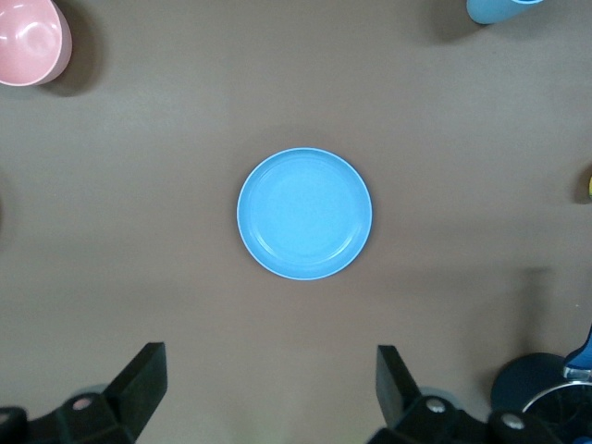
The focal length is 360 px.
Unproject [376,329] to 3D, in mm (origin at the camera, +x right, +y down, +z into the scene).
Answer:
(128, 173, 582)

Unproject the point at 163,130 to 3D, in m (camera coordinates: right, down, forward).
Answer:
(-0.200, -0.137, 0.529)

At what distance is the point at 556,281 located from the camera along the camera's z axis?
55.6 cm

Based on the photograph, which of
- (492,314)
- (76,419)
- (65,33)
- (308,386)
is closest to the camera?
(76,419)

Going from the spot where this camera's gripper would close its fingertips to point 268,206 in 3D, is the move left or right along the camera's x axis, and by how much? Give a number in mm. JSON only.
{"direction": "left", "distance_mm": 34}

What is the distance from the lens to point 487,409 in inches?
23.89

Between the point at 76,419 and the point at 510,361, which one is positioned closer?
the point at 76,419

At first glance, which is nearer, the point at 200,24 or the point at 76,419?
the point at 76,419

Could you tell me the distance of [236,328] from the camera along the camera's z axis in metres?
0.591

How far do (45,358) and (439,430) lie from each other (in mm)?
728

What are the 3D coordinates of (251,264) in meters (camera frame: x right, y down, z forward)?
(-0.075, 0.064, 0.567)

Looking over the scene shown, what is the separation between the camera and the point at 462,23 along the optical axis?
485 mm

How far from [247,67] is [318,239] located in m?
0.270

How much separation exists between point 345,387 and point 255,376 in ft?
0.504

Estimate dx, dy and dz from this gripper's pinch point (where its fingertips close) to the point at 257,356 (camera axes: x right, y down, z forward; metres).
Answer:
(-0.058, 0.164, 0.436)

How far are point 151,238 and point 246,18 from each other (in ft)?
1.164

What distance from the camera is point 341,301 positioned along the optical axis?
1.884 ft

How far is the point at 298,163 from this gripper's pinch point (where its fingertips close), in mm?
391

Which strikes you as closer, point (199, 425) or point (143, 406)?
point (143, 406)

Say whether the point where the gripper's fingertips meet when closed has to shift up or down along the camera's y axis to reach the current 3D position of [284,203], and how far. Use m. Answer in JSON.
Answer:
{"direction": "up", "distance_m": 0.089}

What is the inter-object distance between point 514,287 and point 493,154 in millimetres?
212

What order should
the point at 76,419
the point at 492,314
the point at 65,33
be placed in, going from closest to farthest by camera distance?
the point at 76,419
the point at 65,33
the point at 492,314

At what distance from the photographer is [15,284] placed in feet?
1.929

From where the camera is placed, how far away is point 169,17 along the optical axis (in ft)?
1.629

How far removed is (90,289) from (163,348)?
52.1 centimetres

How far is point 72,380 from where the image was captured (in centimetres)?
62.2

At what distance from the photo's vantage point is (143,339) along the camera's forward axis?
23.65 inches
